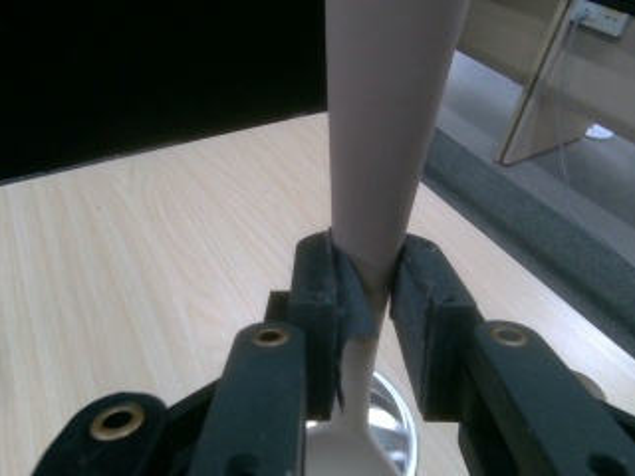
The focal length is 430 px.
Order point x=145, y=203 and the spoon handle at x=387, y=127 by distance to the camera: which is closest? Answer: spoon handle at x=387, y=127
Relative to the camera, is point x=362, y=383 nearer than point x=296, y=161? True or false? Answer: True
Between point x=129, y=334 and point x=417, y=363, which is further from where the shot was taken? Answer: point x=129, y=334
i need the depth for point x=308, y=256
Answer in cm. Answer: 9
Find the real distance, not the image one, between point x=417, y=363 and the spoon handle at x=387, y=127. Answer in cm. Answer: 4
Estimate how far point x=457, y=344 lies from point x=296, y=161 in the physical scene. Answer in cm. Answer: 58
